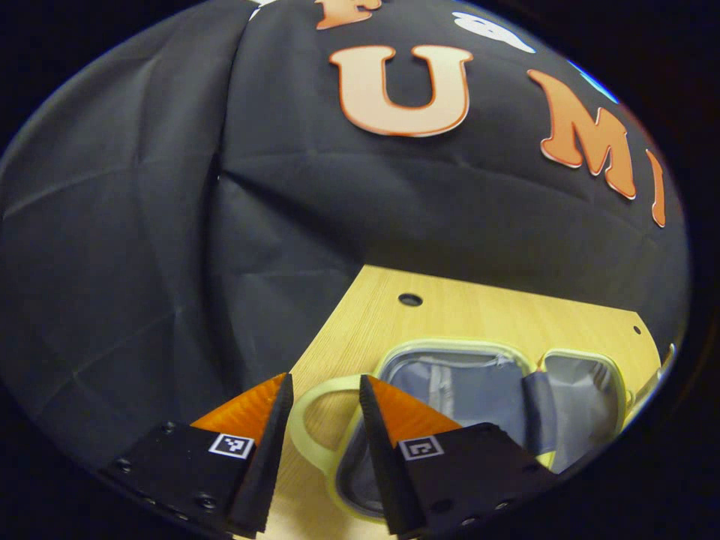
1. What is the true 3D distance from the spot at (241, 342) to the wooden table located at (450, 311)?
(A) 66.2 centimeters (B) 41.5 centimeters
A
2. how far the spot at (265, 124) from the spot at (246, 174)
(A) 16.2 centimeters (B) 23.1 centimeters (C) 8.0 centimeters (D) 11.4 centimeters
A
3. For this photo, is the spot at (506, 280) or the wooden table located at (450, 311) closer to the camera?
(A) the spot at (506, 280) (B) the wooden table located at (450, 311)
B
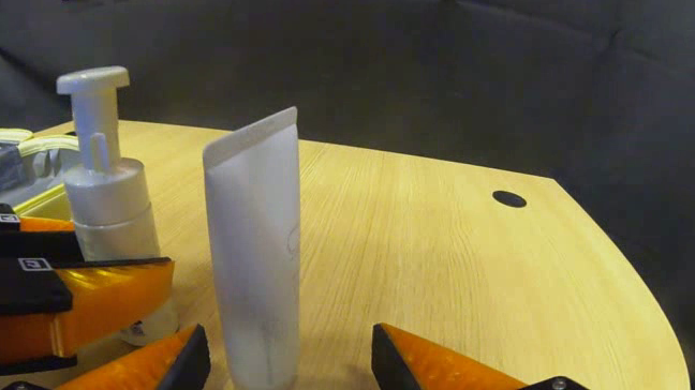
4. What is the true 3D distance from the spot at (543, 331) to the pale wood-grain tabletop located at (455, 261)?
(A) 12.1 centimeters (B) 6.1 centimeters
A
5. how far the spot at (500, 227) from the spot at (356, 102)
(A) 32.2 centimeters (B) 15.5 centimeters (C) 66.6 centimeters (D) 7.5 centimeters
A
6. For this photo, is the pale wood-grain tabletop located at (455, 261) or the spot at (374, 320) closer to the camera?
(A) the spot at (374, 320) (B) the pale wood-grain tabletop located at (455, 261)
A
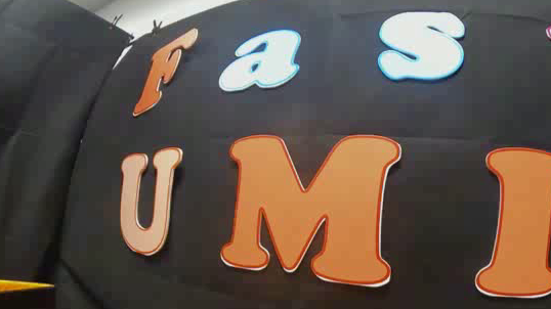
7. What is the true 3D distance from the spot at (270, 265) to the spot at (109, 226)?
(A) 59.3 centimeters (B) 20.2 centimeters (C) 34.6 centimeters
A
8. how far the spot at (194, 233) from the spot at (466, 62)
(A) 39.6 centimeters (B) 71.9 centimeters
B
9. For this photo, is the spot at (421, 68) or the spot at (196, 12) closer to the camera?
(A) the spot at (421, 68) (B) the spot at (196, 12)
A
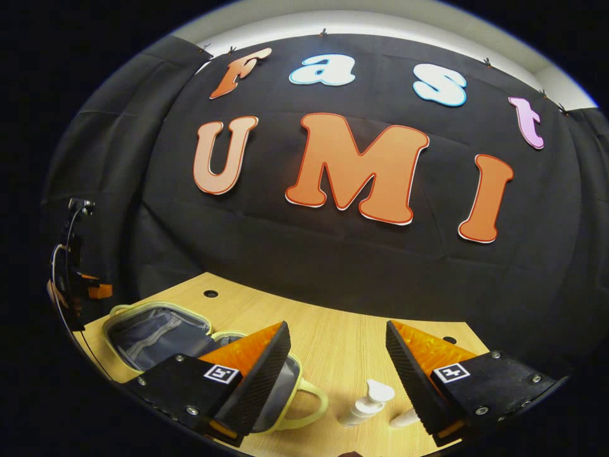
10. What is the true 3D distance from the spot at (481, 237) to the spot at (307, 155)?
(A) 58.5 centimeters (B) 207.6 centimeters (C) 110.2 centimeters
A
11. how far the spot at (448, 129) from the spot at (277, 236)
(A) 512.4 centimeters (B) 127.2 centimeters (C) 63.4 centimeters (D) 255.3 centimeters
C
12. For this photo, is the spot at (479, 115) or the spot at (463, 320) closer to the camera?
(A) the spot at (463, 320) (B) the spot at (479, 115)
B
